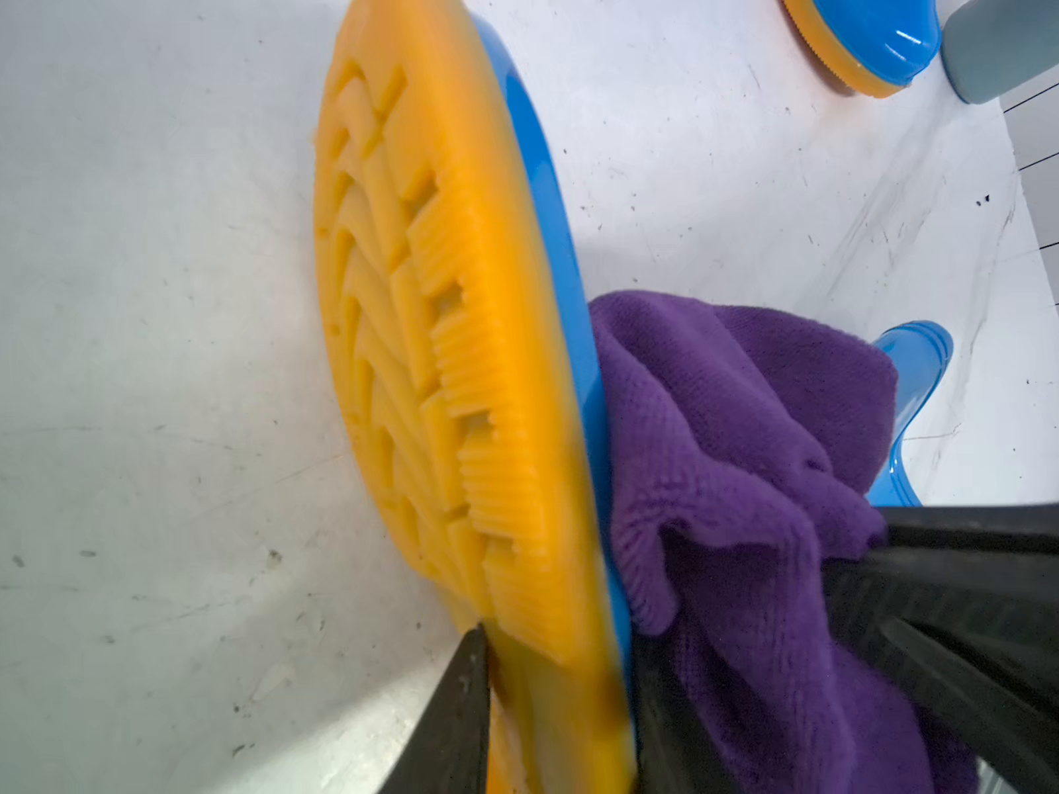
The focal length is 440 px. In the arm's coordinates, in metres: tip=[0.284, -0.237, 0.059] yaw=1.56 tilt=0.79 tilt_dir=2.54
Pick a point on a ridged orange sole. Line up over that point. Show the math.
Ridged orange sole: pixel (417, 329)
Spot straight below the gripper: (470, 600)
Offset right in the picture ~ -0.034 m
Offset up in the picture ~ 0.055 m
Picture right, in the arm's axes = (cos(yaw), sin(yaw)) = (cos(1.56), sin(1.56)) = (0.011, 1.000)
Picture up, in the arm's axes = (-sin(yaw), cos(yaw)) = (-1.000, 0.011)
Move = offset right * picture right + offset up * picture up = -0.034 * (0.011, 1.000) + 0.055 * (-1.000, 0.011) = (-0.055, -0.033) m
New position = tip + move = (0.284, -0.237) + (-0.055, -0.033) = (0.229, -0.270) m
Distance to move = sqrt((-0.055)**2 + (-0.033)**2) = 0.064 m
Already lined up (within 0.02 m)? 0.064 >= 0.02, so no
